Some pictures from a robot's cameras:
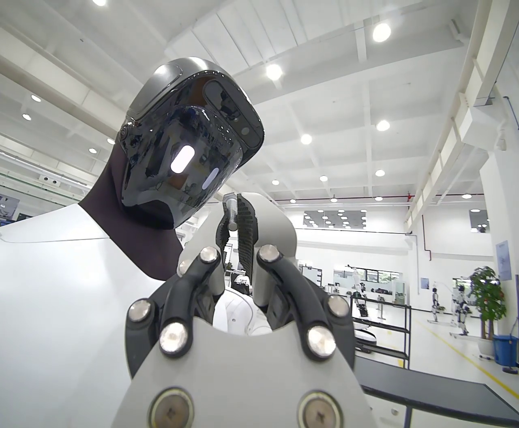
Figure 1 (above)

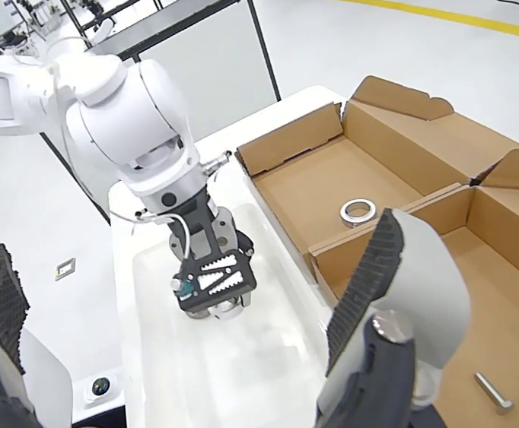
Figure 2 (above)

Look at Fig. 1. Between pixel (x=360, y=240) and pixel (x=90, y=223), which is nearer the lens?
pixel (x=90, y=223)
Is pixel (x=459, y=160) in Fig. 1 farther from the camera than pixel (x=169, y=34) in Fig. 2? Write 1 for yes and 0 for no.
1
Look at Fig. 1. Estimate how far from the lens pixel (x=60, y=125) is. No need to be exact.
5.1 m
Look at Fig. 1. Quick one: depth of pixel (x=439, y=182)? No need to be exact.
4.9 m
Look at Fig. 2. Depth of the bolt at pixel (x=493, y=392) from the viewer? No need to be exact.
0.4 m
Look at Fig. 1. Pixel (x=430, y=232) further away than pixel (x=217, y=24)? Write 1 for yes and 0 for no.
1
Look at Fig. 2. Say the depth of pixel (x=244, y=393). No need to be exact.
0.4 m
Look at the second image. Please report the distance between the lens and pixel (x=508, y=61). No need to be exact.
2.0 m
